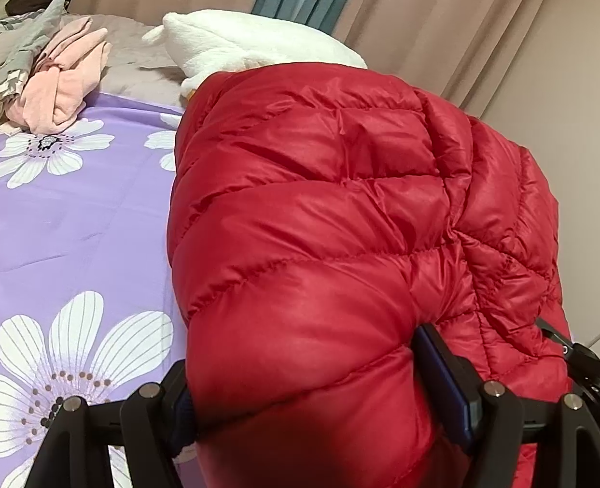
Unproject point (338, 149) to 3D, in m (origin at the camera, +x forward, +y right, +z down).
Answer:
(0.111, 0.014, -0.037)

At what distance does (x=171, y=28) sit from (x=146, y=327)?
1.612 feet

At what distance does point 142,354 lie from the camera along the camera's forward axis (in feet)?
0.64

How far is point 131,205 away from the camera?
1.006 feet

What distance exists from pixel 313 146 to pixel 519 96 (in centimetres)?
159.9

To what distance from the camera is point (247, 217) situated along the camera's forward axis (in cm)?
9.1

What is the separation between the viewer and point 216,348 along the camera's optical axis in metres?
0.08

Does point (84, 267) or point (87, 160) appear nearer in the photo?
point (84, 267)

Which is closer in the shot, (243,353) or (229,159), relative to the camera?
(243,353)

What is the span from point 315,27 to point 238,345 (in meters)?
1.27

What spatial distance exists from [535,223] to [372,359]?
124mm

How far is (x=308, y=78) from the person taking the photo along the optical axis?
4.64 inches

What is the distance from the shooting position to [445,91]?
3.946 ft

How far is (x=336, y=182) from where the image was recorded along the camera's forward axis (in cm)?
10.9

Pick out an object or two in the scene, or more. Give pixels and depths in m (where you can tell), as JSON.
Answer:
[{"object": "purple flowered bedsheet", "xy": [59, 236]}, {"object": "white fleece garment", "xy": [252, 48], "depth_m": 0.406}]

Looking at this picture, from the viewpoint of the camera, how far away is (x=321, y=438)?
6.5 centimetres

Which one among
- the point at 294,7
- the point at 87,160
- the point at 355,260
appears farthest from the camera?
the point at 294,7

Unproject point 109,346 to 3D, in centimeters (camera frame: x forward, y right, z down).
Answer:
(18.7, -15.1, 7.7)
